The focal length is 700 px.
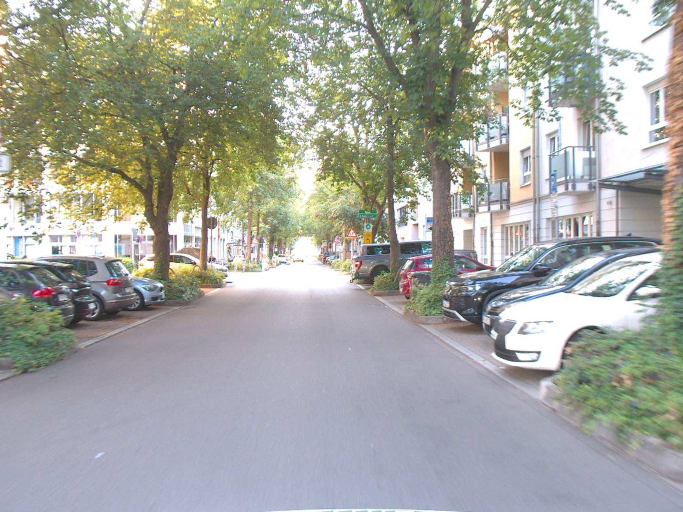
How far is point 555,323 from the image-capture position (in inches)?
333

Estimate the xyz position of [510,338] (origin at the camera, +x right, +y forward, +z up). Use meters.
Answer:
(2.14, 8.85, -0.99)

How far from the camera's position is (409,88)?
1672 cm

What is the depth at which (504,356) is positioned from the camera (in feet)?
30.3

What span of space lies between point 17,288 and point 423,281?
11.0 m

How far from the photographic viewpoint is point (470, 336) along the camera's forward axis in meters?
13.3

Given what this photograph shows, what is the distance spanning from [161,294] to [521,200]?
16.3 metres

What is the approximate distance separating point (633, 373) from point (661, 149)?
13901 mm

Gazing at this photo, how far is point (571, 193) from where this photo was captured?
23345mm

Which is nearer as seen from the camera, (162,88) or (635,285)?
(635,285)

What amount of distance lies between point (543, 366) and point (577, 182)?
15013 millimetres

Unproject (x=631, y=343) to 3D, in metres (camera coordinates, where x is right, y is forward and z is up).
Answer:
(2.89, 7.00, -0.83)

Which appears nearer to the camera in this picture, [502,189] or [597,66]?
[597,66]

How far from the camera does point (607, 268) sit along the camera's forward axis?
9.88 m

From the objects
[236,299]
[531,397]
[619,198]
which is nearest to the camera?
[531,397]

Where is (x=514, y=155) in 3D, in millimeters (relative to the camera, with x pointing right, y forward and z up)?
(7724, 31203, 4281)

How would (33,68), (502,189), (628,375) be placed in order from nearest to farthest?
1. (628,375)
2. (33,68)
3. (502,189)

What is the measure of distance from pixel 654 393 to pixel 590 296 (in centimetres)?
337

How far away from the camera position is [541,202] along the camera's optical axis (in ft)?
90.8

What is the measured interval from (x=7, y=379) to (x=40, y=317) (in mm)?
2017

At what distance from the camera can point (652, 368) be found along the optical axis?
19.1 feet

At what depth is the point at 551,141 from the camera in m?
27.1

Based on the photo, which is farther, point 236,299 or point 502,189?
point 502,189
